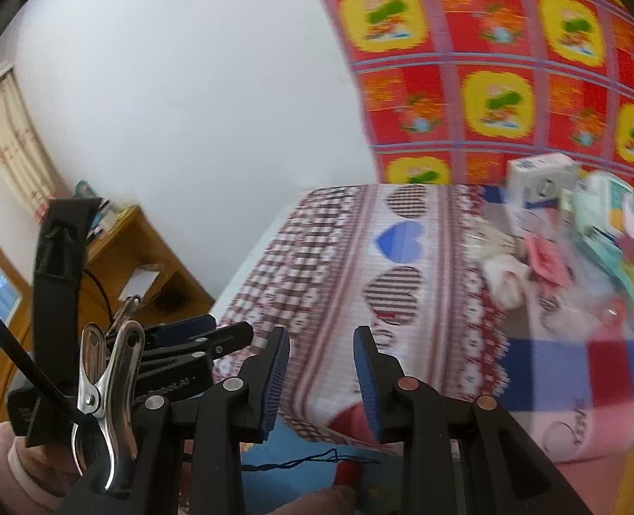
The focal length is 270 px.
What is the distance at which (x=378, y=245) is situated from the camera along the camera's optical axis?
1.216ft

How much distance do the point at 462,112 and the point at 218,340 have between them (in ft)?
1.382

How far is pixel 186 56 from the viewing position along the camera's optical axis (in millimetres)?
384

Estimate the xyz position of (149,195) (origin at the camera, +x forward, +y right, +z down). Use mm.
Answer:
(840, -635, -240)

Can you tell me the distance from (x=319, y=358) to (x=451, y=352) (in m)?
0.141

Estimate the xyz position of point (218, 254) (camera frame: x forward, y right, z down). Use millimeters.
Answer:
(958, -371, -13)

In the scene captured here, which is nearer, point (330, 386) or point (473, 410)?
point (473, 410)

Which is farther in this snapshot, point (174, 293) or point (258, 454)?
point (174, 293)

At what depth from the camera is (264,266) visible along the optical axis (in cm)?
41.9

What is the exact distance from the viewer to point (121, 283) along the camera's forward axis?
1210 mm

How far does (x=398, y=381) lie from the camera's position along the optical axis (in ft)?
0.254

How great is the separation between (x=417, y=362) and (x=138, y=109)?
2.801ft

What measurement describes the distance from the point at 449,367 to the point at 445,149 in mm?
333

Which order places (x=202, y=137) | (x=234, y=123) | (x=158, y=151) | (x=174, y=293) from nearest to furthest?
(x=234, y=123)
(x=202, y=137)
(x=158, y=151)
(x=174, y=293)

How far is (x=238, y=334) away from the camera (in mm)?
175

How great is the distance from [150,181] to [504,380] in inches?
40.71

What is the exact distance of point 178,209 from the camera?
32.80 inches

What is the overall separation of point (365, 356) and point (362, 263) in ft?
0.867

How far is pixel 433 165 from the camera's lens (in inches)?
15.96

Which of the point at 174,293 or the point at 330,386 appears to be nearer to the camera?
the point at 330,386

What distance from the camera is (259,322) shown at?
0.336 meters

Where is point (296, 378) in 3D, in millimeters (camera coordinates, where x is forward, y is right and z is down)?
(266, -22, 130)

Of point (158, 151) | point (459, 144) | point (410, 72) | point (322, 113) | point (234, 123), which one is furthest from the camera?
point (158, 151)
